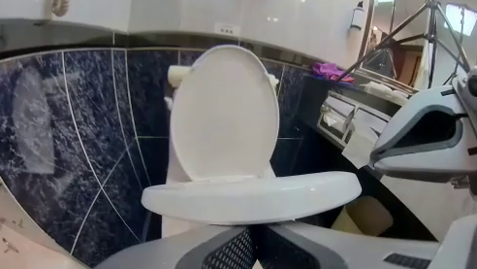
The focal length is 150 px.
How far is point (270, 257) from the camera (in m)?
0.087
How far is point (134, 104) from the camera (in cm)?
53.8
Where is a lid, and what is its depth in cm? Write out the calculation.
Location: (224, 125)
Endpoints: (172, 113), (278, 113)
Apparent span = 278 - 172 = 106 px
Real span ≈ 34.2 cm
Distance from the camera = focal length × real span / apparent span = 150 × 34.2 / 106 = 48.4 cm
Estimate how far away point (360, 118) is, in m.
0.421
